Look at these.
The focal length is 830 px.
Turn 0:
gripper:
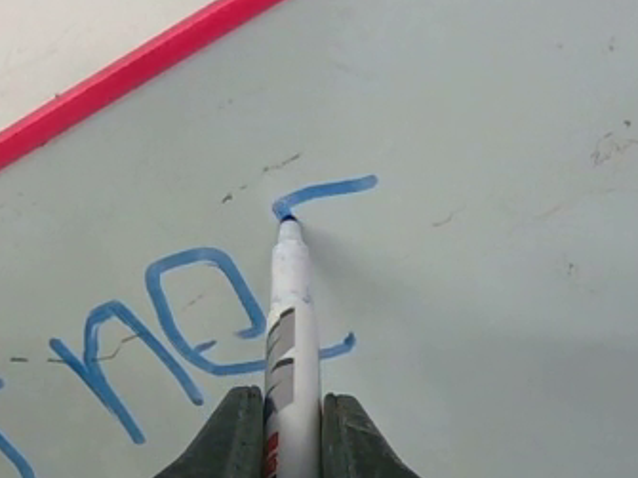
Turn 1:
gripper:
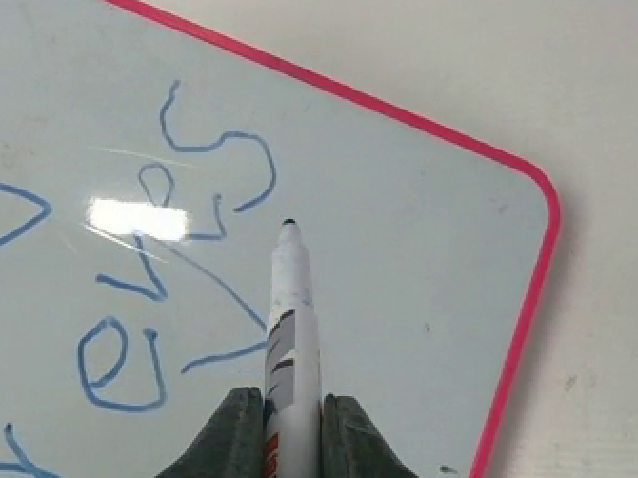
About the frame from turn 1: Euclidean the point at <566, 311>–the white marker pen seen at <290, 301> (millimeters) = 257
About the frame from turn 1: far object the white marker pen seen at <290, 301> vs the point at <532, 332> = point at <532, 332>
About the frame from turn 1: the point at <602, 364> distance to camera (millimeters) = 369
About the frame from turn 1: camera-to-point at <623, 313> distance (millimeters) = 374
